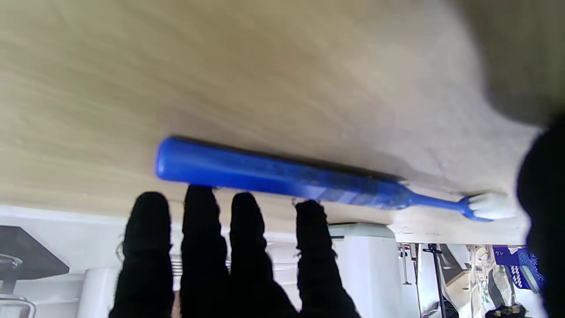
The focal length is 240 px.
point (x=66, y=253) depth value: 39.3 cm.
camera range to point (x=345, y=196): 10.4 cm.
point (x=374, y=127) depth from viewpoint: 6.9 cm.
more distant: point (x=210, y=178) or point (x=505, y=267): Point (x=505, y=267).
